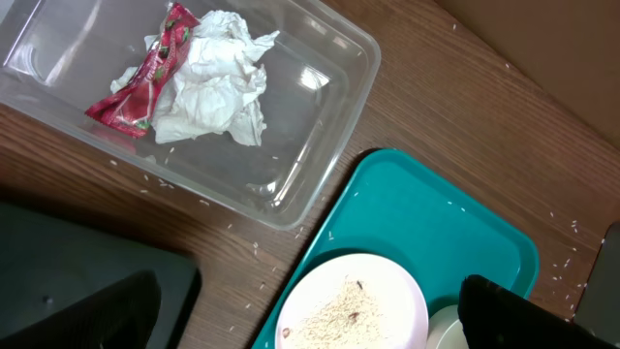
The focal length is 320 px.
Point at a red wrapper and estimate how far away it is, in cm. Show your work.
Position in the image: (123, 111)
Edge pixels: (111, 127), (198, 21)
Apparent size = sqrt((198 - 111)^2 + (127 - 21)^2) = 137 px
True size ≈ 12.9 cm
Distance = focal length * true size / apparent size = 320 * 12.9 / 137 = 30.1 cm
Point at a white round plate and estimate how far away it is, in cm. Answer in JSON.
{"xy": [369, 268], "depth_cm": 37.7}
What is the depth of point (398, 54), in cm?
39.3
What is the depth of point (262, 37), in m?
0.324
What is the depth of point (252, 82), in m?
0.308
